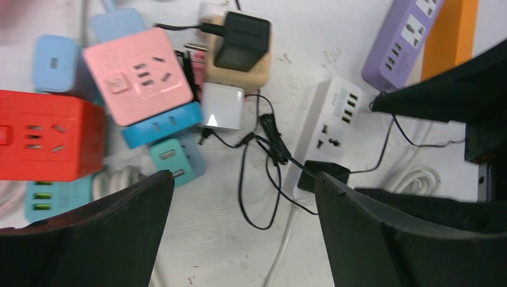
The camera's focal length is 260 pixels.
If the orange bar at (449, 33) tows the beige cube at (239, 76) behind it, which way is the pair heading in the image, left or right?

right

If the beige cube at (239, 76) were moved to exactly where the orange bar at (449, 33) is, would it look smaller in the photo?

yes

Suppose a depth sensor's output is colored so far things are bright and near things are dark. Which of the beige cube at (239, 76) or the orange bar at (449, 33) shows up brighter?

the orange bar

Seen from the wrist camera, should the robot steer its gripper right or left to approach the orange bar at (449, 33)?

right

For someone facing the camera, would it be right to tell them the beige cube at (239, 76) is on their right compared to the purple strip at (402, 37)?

yes

